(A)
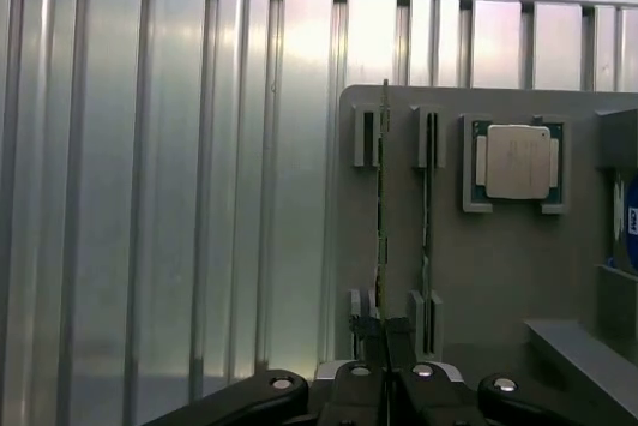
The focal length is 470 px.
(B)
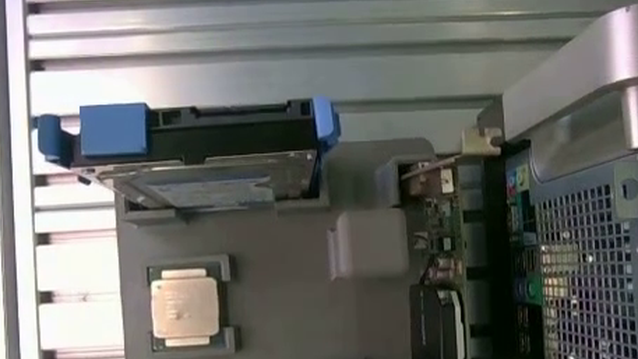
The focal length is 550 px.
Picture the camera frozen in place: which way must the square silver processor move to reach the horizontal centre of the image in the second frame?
right
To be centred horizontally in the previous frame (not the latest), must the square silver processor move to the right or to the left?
left
